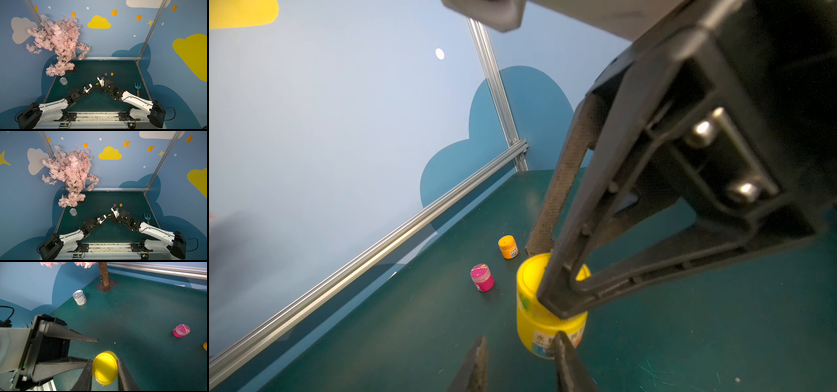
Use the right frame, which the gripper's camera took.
[request] Is the pink jar at (481, 278) at a distance of less than 600 millimetres from the tips of the gripper fingers?
A) Yes B) No
[reply] A) Yes
[request] how far r the fingers from the yellow paint jar at (532, 322)
[reply] 11 millimetres
